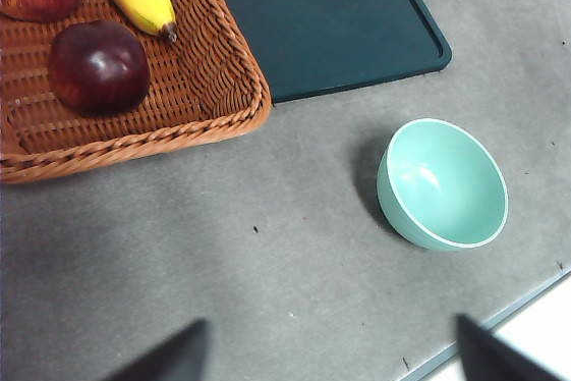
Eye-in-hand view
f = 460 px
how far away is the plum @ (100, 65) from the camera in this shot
around 0.29 m
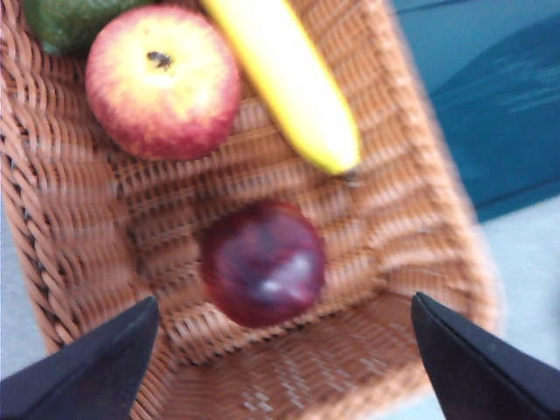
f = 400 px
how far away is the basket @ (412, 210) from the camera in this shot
around 0.21 m
